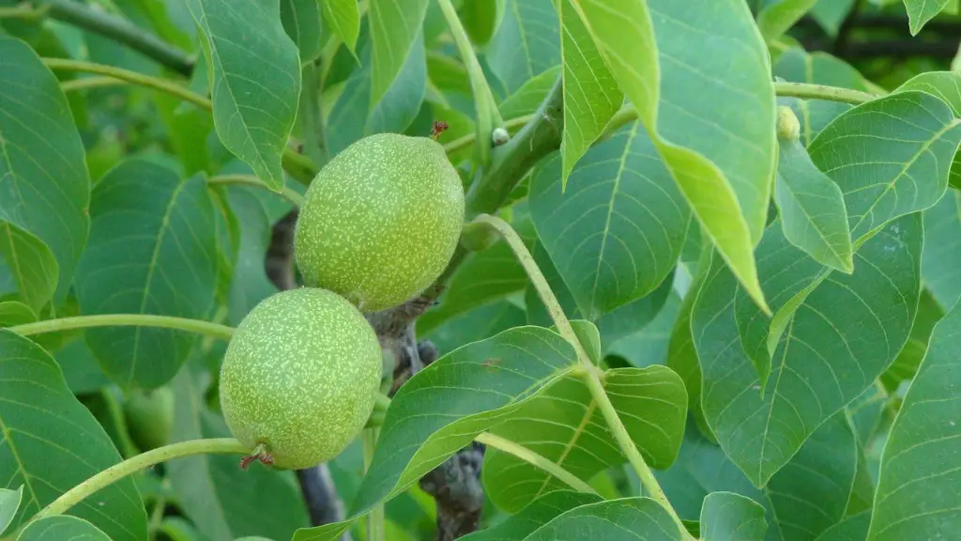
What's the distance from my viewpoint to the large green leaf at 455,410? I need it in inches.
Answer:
~16.2 inches
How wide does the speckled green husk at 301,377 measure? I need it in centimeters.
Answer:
~4.4 centimeters
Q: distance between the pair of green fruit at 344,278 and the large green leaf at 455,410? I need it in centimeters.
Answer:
~5.0 centimeters
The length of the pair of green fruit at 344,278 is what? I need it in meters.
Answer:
~0.090 meters
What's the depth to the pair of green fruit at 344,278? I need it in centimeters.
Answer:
~43.5 centimeters
